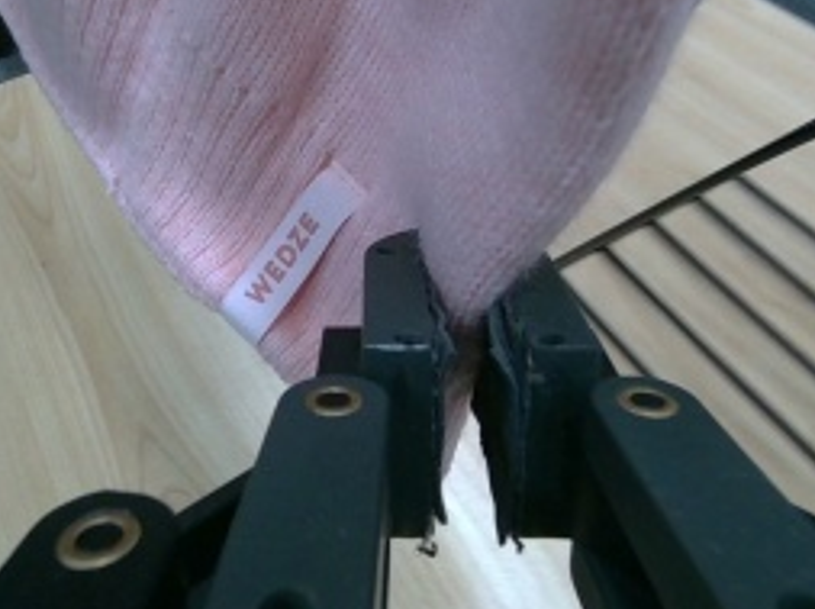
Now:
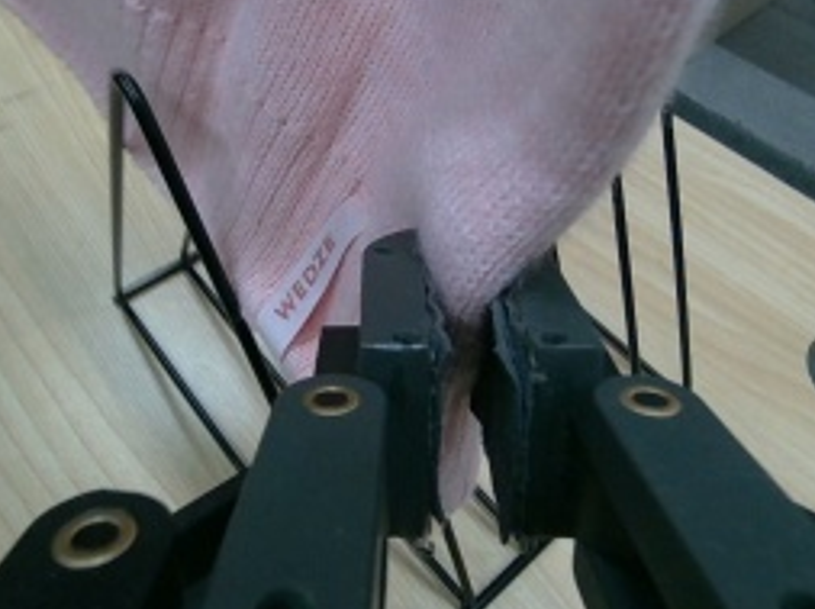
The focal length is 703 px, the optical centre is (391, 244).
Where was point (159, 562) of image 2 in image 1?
on the gripper
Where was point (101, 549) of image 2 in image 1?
on the gripper
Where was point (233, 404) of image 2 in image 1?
hidden
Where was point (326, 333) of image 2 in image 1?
on the gripper
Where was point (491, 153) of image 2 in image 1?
moved
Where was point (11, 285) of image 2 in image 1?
hidden
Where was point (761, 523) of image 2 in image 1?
on the gripper
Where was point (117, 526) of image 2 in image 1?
on the gripper
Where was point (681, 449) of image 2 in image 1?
on the gripper
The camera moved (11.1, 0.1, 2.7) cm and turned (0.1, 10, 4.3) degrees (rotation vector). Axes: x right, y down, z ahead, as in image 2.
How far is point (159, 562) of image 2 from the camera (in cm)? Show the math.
In image 1: it moves with the camera, so can't triangulate
Estimated depth: about 5.3 cm
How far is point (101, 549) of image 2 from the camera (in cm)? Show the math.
In image 1: it moves with the camera, so can't triangulate
Estimated depth: about 5.5 cm
